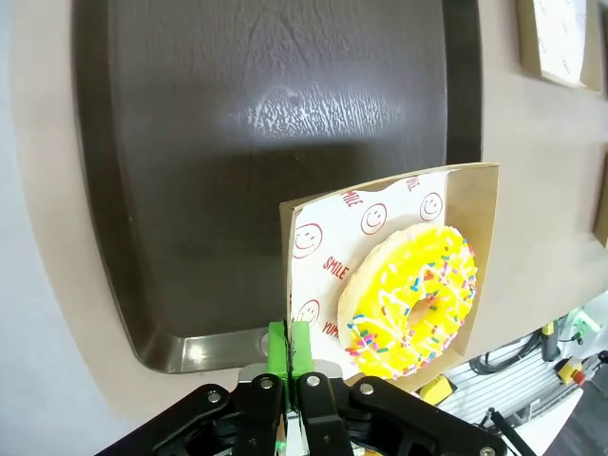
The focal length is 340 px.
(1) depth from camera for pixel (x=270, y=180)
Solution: about 24.1 centimetres
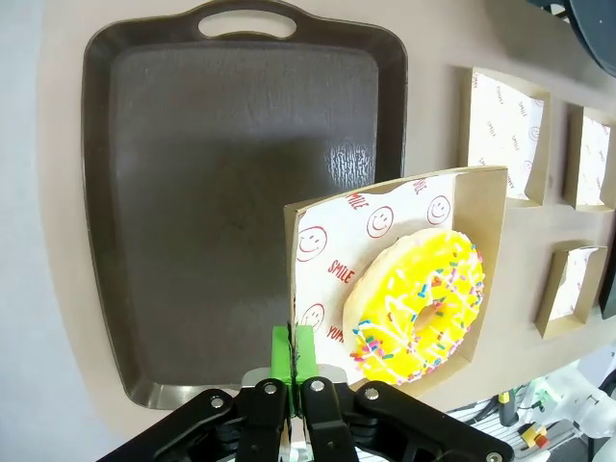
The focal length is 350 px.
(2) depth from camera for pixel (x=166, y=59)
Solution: about 26.7 centimetres
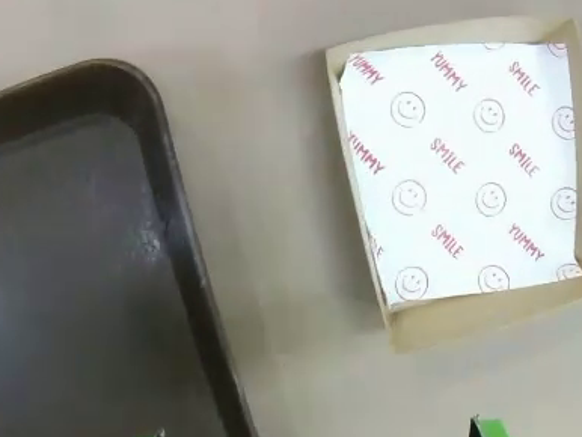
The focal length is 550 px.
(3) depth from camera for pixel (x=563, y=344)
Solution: about 28.7 centimetres
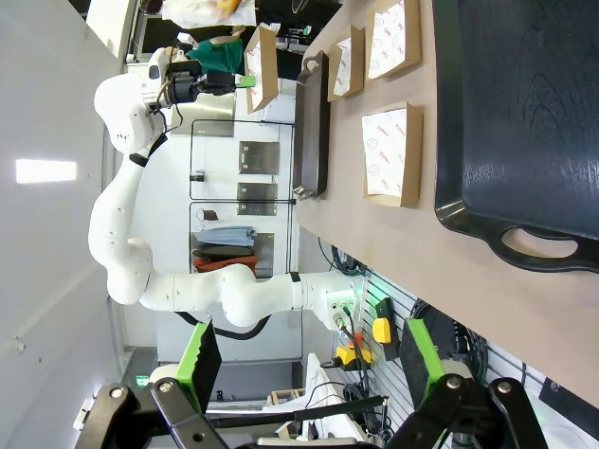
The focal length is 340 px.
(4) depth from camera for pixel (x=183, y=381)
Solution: about 9.7 centimetres
